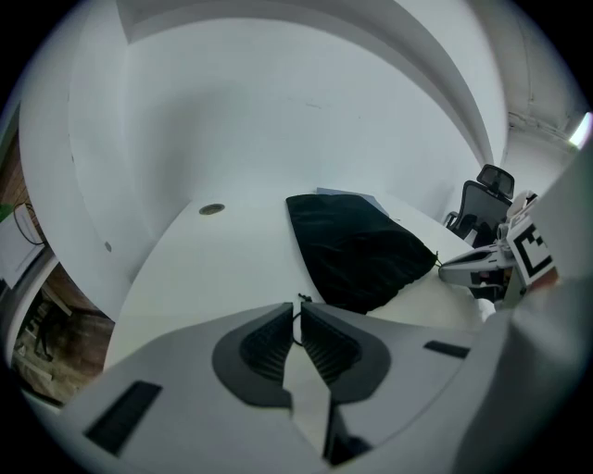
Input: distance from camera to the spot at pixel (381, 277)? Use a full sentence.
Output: Along the camera's viewing axis, the spot at pixel (381, 277) is 16.7 centimetres out.
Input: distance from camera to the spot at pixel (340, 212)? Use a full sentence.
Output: Along the camera's viewing axis, the spot at pixel (340, 212) is 29.9 centimetres out.
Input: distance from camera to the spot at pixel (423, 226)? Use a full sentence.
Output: Along the camera's viewing axis, the spot at pixel (423, 226) is 32.9 centimetres out.
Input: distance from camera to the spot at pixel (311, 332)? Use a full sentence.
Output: Along the camera's viewing axis, the spot at pixel (311, 332) is 9.0 centimetres out.
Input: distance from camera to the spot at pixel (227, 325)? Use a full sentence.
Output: Along the camera's viewing axis, the spot at pixel (227, 325) is 6.6 centimetres out.
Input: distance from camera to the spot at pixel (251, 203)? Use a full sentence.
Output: Along the camera's viewing axis, the spot at pixel (251, 203) is 35.0 centimetres out.
